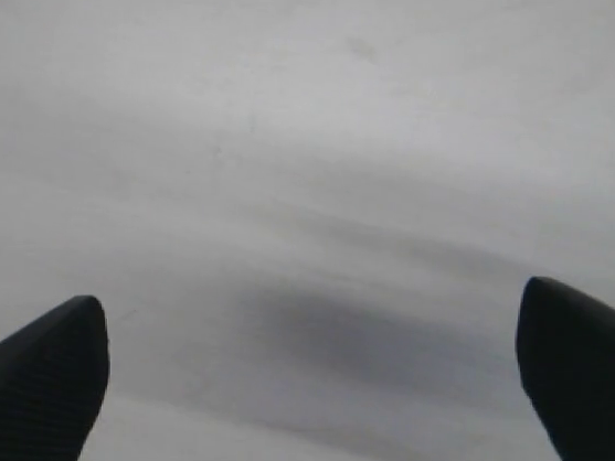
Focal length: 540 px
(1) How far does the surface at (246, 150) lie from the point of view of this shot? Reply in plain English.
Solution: Along the camera's viewing axis, the surface at (246, 150) is 19.7 centimetres out.
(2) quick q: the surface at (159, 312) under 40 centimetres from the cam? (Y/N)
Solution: Y
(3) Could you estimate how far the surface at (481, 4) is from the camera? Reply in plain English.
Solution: The distance from the camera to the surface at (481, 4) is 18.2 centimetres.
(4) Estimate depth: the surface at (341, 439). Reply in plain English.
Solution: The z-distance from the camera to the surface at (341, 439) is 20.6 centimetres.
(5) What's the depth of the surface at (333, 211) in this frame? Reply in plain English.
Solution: The surface at (333, 211) has a depth from the camera of 19.6 centimetres.
